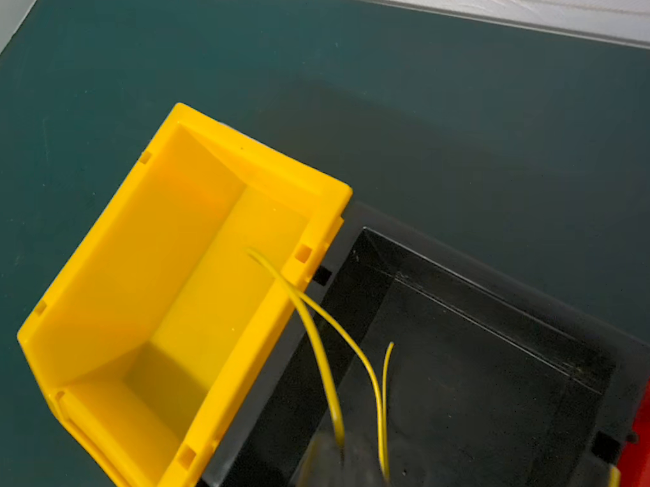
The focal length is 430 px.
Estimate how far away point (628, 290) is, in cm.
22.4
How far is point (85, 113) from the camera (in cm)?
39.7
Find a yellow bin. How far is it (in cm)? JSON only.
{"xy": [147, 336], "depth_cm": 26.9}
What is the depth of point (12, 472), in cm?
28.3
